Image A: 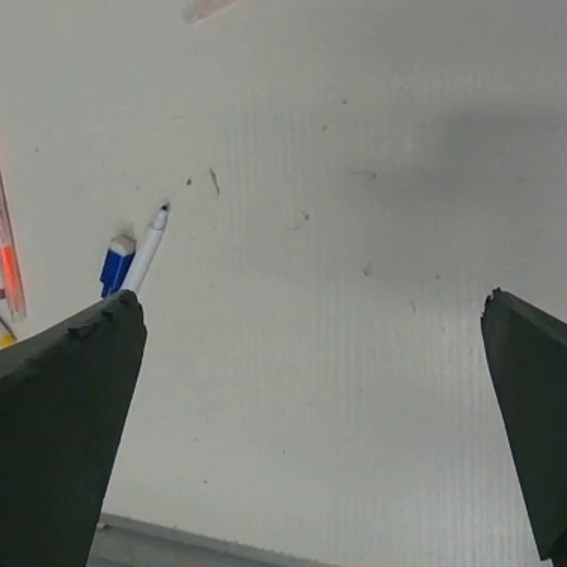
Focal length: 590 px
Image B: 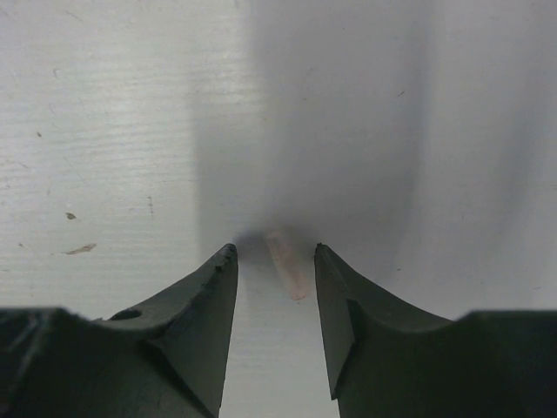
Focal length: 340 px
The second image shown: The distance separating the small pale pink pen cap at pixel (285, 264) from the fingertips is 0.009 m.
